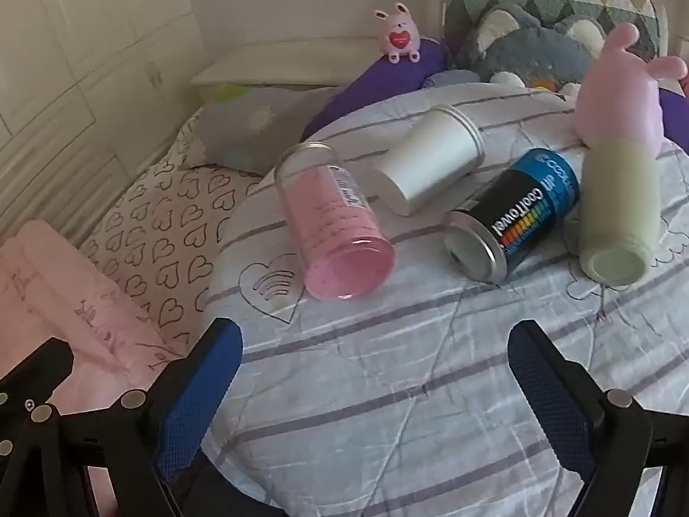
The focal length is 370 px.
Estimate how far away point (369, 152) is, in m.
0.395
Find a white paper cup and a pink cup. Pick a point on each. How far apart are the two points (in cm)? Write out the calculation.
White paper cup: pixel (443, 146), depth ~ 30.3 cm
Pink cup: pixel (344, 251), depth ~ 23.8 cm
Gap across the image ~ 11.5 cm
Depth gap = 30.3 - 23.8 = 6.5 cm
Total distance = sqrt(gap across the image**2 + depth gap**2) = sqrt(11.5**2 + 6.5**2) = 13.2 cm
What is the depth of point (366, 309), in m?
0.265
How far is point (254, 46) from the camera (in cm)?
158.5
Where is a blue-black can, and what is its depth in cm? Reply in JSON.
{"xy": [496, 227], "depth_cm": 23.2}
